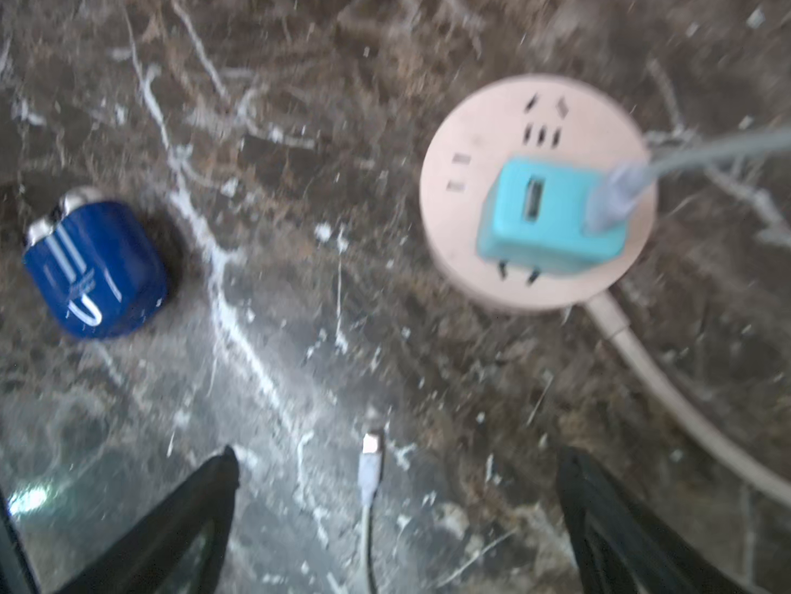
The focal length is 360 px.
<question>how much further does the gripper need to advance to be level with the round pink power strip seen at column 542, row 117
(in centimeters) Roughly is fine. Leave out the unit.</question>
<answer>12</answer>
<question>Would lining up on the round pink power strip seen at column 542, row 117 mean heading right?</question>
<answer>Yep.</answer>
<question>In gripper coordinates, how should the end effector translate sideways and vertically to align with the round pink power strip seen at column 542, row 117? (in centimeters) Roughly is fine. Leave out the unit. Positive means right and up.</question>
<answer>6, 7</answer>
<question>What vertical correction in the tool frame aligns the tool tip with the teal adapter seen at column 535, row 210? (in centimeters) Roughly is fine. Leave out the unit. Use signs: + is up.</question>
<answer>5</answer>
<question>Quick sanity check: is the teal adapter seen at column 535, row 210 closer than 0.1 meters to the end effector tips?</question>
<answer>Yep.</answer>
